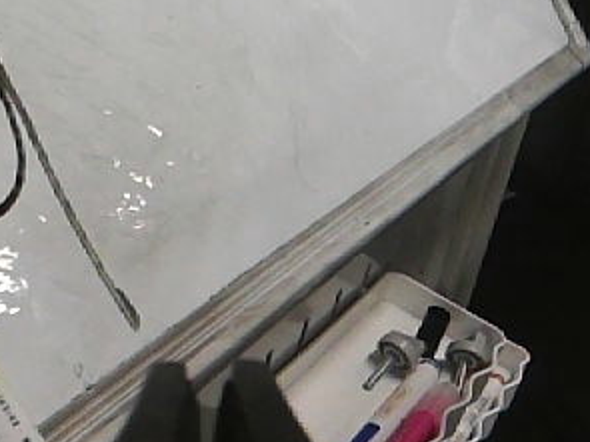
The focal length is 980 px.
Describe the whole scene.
A shiny white surface with a metal edge fills much of the view, with a thin dark rod and a curved black cable on its left side. Below the edge, a white plastic container holds pens or markers and small metal parts. Dark gripper fingers show at the bottom, and the right side is mostly black.
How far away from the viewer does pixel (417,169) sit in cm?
47.9cm
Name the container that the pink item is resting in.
The white plastic tray.
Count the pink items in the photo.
There is one pink item.
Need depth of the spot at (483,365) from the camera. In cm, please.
62.5cm
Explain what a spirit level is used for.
A spirit level is used to check whether a surface is perfectly horizontal or vertical.
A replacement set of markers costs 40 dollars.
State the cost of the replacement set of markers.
The replacement set of markers costs 40 dollars.
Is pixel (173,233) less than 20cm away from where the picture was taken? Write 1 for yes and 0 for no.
0
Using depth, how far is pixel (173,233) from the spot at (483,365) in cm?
33.7cm
